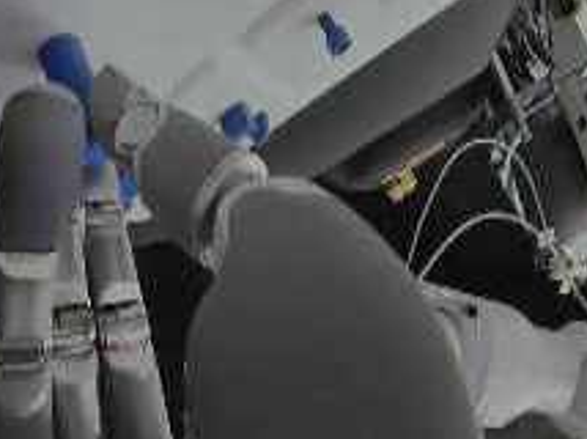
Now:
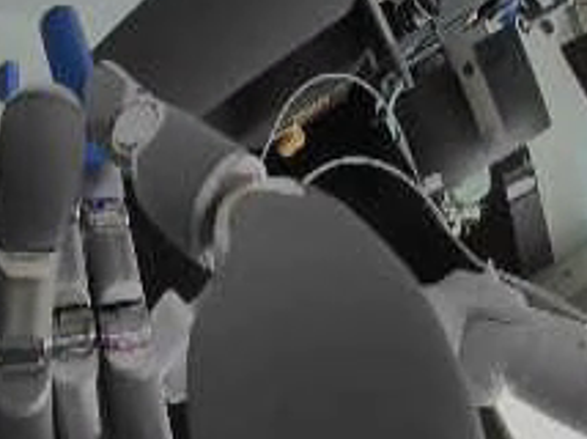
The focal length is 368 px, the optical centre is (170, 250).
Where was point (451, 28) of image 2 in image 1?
[566, 82]
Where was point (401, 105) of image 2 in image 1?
[522, 159]
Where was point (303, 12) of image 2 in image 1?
[448, 76]
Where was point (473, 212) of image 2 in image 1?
[582, 271]
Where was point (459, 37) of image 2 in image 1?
[573, 89]
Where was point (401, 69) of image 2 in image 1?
[520, 121]
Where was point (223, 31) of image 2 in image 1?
[390, 93]
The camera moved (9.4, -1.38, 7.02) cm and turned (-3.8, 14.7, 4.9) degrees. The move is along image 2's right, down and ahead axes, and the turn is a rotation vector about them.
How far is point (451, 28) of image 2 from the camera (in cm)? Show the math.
Match in image 1: (566, 82)
Lens distortion: too large to triangulate
Depth: about 84.8 cm
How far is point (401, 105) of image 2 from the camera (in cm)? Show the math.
Match in image 1: (522, 159)
Lens distortion: too large to triangulate
Depth: about 103.8 cm
